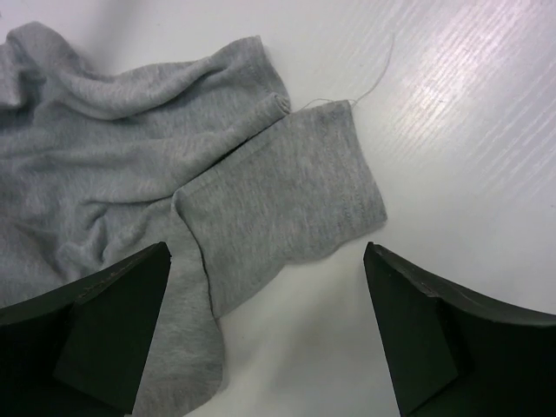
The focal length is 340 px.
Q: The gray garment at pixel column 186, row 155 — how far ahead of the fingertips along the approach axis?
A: That'd be 2.7 in.
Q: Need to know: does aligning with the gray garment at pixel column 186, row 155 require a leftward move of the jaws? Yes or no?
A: yes
